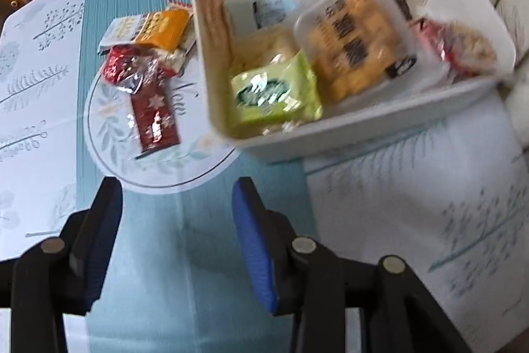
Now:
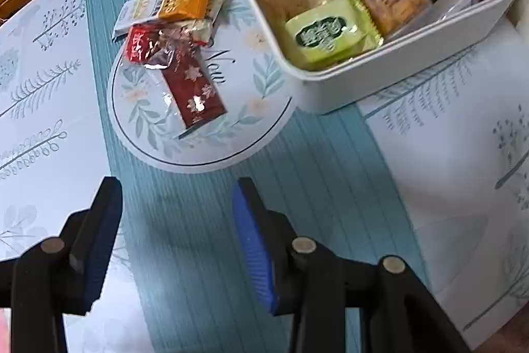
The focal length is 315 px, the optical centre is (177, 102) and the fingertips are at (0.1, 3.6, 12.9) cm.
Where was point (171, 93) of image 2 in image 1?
[135, 117]
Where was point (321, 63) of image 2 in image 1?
[253, 126]
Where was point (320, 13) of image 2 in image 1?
[268, 73]
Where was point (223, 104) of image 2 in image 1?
[178, 135]
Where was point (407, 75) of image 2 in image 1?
[360, 140]
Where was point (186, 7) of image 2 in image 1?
[158, 39]
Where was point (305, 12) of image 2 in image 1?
[255, 68]
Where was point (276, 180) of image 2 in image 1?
[209, 215]
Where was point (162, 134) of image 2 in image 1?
[122, 152]
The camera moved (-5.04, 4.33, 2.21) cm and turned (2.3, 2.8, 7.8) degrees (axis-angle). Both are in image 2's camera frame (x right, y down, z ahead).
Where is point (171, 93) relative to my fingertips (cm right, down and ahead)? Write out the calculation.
Same point in image 1: (135, 117)
Lens distortion: small
Without the rotation = (135, 117) rotated by (-2.3, -2.8, -7.8) degrees = (122, 137)
Parallax in x = 122 - 171 = -49 px
Pixels from centre = 122 - 177 = -55 px
Depth = (focal length * move right - pixels from centre * move ahead) / parallax = (315 * (-5.04) - (-55) * 2.21) / (-49) = (-1587.6 - (-121.55)) / (-49) = -1466.05 / (-49) = 29.9 cm
Right of the camera = (x - centre x) * depth / focal length = (171 - 177) * 29.9 / 315 = -0.6 cm
Down from the camera = (y - centre y) * depth / focal length = (93 - 102) * 29.9 / 315 = -0.9 cm
From the fingertips = (right, down, depth) - fingertips = (-0.6, -0.9, 29.9) - (0.1, 3.6, 12.9) = (-0.7, -4.5, 17.0) cm
Between the fingers? no
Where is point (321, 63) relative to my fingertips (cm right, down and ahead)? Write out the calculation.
Same point in image 1: (253, 126)
Lens distortion: too large to triangulate
Estimated depth ~ 19.8 cm
Right of the camera ~ 9.9 cm
Down from the camera ~ -2.7 cm
From the fingertips = (right, down, depth) - fingertips = (9.9, -2.7, 19.8) - (0.1, 3.6, 12.9) = (9.8, -6.3, 6.9) cm
Between the fingers? no
